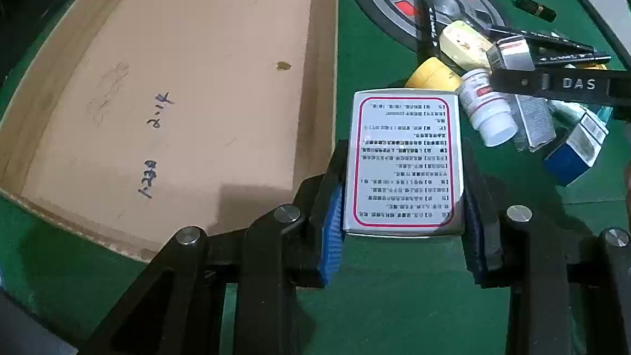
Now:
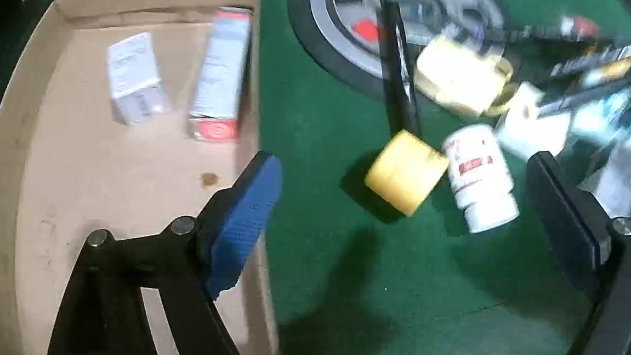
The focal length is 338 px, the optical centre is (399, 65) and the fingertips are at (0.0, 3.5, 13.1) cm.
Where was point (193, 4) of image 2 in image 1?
out of view
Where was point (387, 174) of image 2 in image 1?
[423, 79]
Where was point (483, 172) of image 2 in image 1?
[491, 95]
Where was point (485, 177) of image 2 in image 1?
[492, 99]
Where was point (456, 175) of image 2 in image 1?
[470, 98]
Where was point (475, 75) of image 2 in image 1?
[483, 46]
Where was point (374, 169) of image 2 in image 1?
[411, 78]
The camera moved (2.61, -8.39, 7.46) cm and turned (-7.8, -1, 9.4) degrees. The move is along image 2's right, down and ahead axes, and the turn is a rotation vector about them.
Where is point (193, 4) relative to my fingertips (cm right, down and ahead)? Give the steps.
Same point in image 1: out of view, so can't triangulate
Depth by eye ≈ 22.6 cm
Right of the camera ≈ -16.1 cm
Down from the camera ≈ -4.8 cm
From the fingertips = (right, down, depth) - fingertips = (-16.1, -4.8, 22.6) - (0.0, 3.5, 13.1) = (-16.1, -8.3, 9.5) cm
If I closed now, would that point be between the fingertips? no
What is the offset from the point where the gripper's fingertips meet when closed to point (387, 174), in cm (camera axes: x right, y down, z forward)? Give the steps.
Same point in image 1: (423, 79)
Lens distortion: small
With the camera's turn undone = (423, 79) rotated by (7.8, 1, -9.4) degrees = (427, 28)
Shift in y = 28 - 174 = -146 px
Pixels from centre = 28 - 65 = -37 px
Depth = (focal length * move down - pixels from centre * move ahead) / shift = (338 * (-8.39) - (-37) * 7.46) / (-146) = (-2835.82 - (-276.02)) / (-146) = -2559.8 / (-146) = 17.5 cm
Right of the camera ≈ -0.6 cm
Down from the camera ≈ 5.8 cm
From the fingertips = (right, down, depth) - fingertips = (-0.6, 5.8, 17.5) - (0.0, 3.5, 13.1) = (-0.6, 2.3, 4.4) cm
If I closed now, would that point be between the fingertips? no
